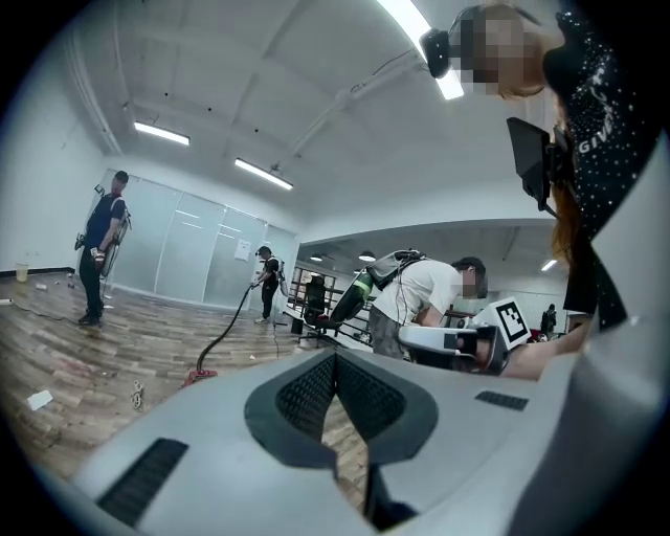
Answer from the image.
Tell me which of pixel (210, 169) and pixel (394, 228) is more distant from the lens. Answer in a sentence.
It's pixel (210, 169).

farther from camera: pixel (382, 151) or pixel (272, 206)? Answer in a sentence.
I'd go with pixel (272, 206).

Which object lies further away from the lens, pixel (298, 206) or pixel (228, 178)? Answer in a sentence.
Pixel (298, 206) is further.

